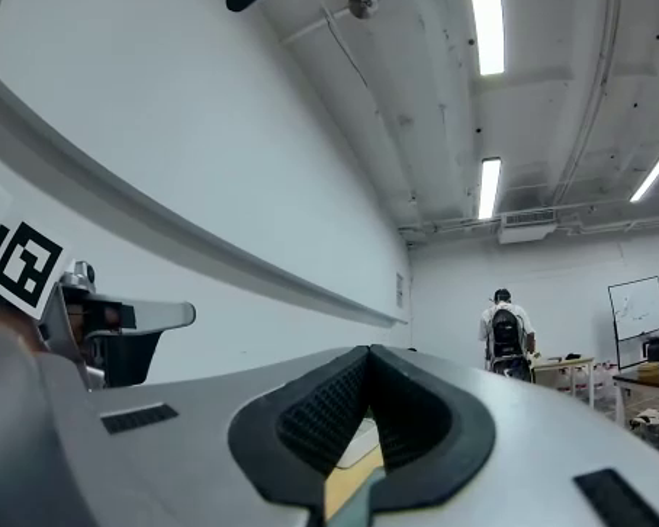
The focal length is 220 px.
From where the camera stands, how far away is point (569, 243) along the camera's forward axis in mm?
2665

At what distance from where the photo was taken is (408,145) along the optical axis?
92.86 inches

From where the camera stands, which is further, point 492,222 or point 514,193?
point 492,222

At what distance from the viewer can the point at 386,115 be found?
201.9cm

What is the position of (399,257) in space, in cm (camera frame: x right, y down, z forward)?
(123.6, -9.0, 374.5)

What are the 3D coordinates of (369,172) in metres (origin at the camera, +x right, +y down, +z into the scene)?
(0.505, -1.206, 2.704)

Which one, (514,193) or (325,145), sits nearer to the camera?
(325,145)

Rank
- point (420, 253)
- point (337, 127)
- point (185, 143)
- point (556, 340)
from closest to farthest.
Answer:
1. point (185, 143)
2. point (337, 127)
3. point (556, 340)
4. point (420, 253)

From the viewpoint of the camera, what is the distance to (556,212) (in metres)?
2.564

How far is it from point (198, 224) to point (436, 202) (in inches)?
134.54

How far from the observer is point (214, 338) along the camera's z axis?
1088 mm

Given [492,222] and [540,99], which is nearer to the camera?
[540,99]

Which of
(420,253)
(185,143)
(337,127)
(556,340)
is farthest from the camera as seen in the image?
(420,253)

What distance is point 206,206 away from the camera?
965mm

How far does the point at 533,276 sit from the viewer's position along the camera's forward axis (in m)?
2.973

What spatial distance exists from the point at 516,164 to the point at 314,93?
2900 millimetres

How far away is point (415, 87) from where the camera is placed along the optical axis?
5.463 feet

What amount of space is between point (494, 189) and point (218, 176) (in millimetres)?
2746

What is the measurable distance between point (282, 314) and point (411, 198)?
2260mm

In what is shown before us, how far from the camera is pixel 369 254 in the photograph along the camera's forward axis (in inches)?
100.40

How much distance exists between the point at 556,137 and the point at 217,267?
3881 millimetres

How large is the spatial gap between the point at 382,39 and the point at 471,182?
2206 mm

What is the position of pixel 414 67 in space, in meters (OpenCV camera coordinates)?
(0.729, -1.826, 1.479)
